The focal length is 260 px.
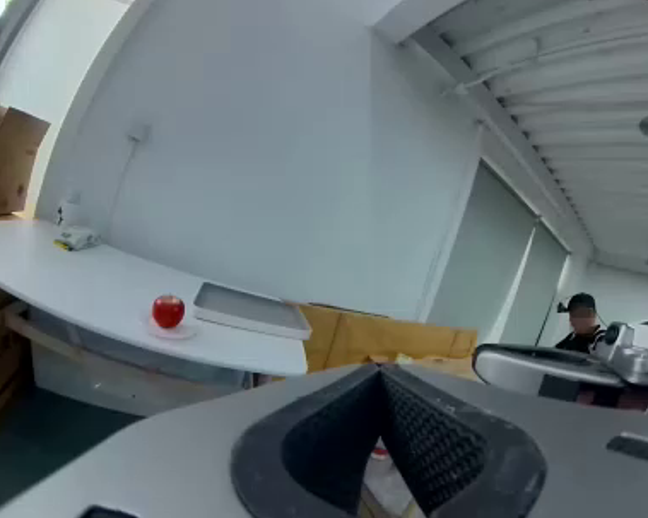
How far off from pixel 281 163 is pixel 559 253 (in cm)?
484.0

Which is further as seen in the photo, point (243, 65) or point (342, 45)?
point (342, 45)

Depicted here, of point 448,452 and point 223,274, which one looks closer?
point 448,452

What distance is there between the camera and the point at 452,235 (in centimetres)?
180.0

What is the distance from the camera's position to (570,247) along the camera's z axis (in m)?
3.357

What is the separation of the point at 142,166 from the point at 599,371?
1438 mm

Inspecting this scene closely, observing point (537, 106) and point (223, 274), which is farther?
point (537, 106)

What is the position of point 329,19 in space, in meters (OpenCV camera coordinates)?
(-0.027, -1.332, 1.121)

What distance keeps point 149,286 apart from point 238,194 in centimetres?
59.7

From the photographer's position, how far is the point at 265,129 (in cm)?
118.1

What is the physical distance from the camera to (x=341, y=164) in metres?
1.369

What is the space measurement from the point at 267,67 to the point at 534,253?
3.837 m

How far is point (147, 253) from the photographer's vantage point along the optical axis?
43.79 inches

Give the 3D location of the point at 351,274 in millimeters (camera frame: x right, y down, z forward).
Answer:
(163, 94, 1552)

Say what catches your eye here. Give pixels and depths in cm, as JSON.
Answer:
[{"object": "apple", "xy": [166, 311], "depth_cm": 59.5}, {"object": "tray", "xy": [240, 308], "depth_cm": 86.1}]

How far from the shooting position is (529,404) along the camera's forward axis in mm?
58

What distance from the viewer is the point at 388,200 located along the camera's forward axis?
153.6 cm

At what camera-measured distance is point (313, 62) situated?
45.96 inches
